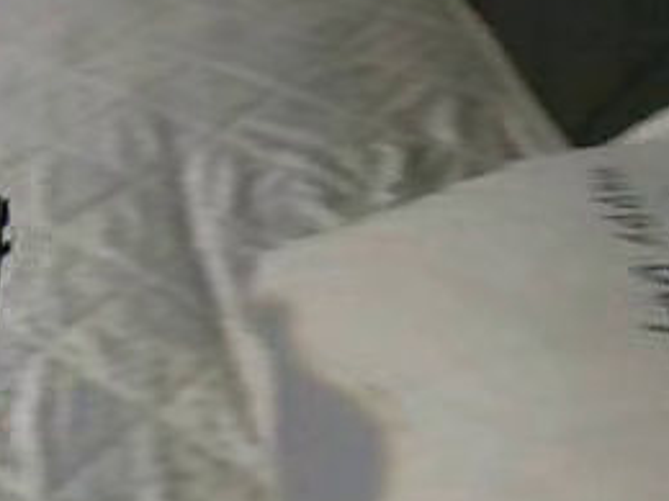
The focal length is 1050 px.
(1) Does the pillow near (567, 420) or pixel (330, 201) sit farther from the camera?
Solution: pixel (330, 201)
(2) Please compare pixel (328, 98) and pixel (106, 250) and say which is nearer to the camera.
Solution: pixel (106, 250)
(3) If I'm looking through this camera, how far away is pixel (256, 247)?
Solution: 31.0 inches
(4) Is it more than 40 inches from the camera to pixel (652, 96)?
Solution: nope
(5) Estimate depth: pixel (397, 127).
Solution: 35.8 inches
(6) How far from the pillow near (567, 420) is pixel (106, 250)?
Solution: 17.1 inches
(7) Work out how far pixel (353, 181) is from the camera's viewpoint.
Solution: 33.5 inches
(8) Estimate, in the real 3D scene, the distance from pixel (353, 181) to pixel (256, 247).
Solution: 4.4 inches
